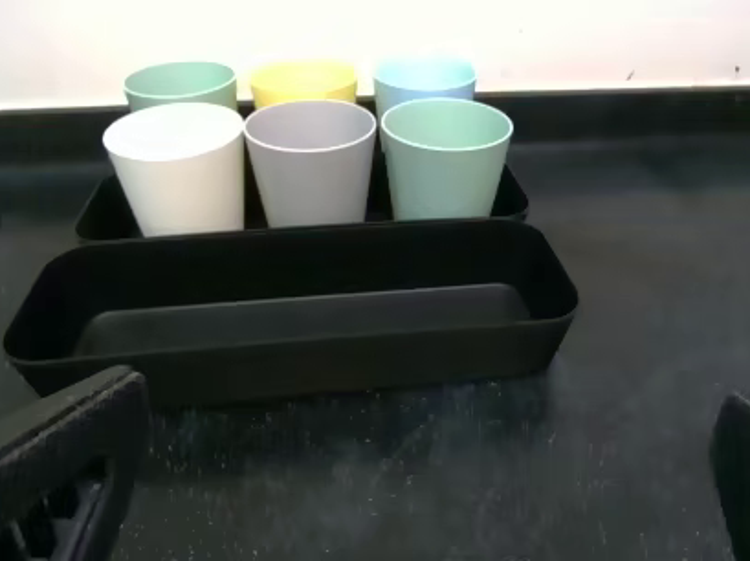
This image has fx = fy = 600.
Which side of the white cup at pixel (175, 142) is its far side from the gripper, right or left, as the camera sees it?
Left
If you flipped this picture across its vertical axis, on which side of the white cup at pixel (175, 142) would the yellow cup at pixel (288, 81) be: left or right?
Left
